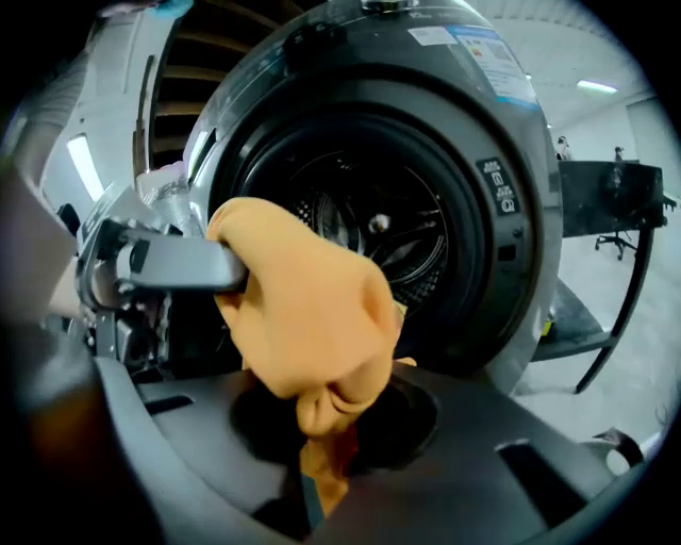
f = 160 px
Of pixel (481, 293) and pixel (318, 218), the more remote from the camera is pixel (318, 218).
The image puts pixel (419, 142) at a depth of 4 inches.
The distance between the camera and pixel (379, 229) comes out to 24 inches.
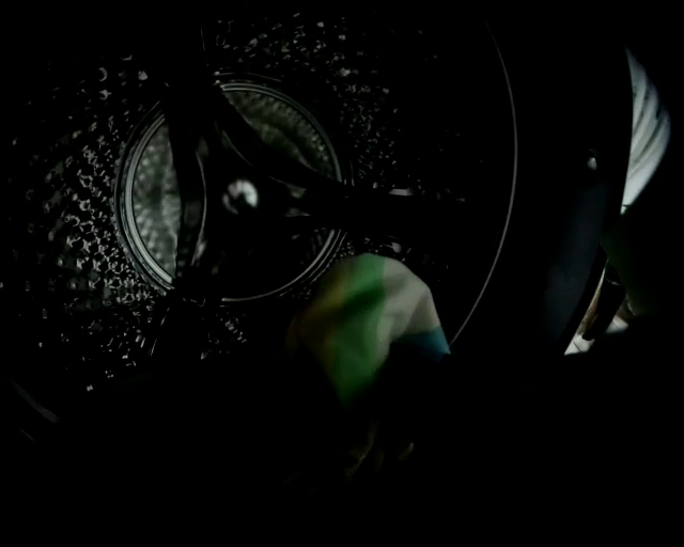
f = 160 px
The image puts pixel (298, 279) at a depth of 16 inches.
The distance between the camera and pixel (342, 249) comes out to 16 inches.
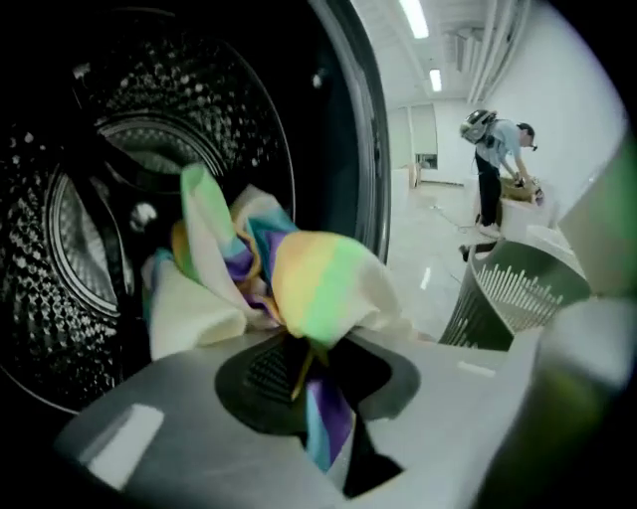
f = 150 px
The image puts the rainbow cloth at (309, 282) at a depth of 4 inches.
The distance between the camera and pixel (312, 292) comes out to 4 inches.
